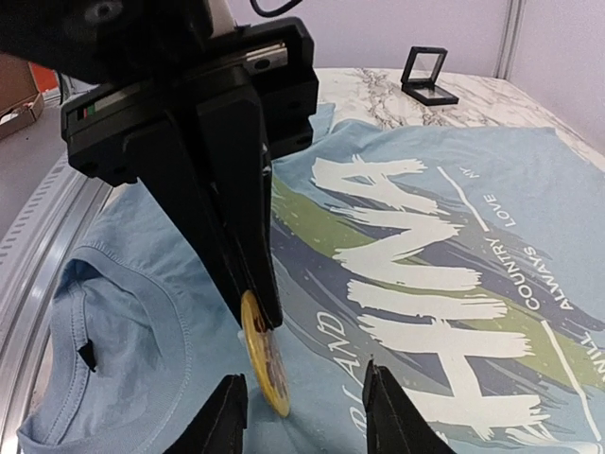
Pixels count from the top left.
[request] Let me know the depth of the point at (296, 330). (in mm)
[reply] 183 millimetres.
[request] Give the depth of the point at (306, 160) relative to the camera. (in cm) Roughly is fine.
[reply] 31 centimetres.
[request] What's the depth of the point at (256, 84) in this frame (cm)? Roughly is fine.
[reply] 12 centimetres.
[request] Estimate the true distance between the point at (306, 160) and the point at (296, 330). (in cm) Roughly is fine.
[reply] 18 centimetres.
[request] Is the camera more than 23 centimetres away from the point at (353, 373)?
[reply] No.
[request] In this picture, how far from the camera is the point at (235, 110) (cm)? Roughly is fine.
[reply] 10 centimetres.
